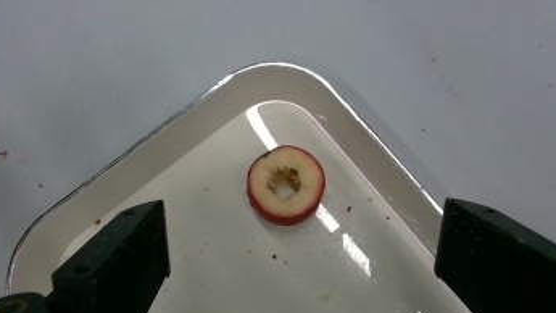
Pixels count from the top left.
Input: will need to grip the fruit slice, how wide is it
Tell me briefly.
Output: The fruit slice has a width of 1.1 inches.
